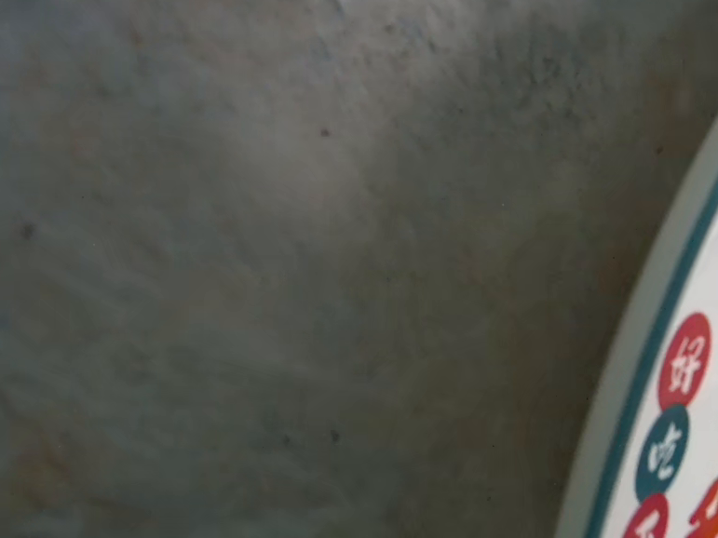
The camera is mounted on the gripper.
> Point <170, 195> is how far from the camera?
7.3 cm
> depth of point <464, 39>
8.3 cm
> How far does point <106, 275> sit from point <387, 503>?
5.0 cm
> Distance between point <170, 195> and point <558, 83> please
5.5 cm
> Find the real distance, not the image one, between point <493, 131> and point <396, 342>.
3.1 cm
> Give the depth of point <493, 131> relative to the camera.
8.8 cm
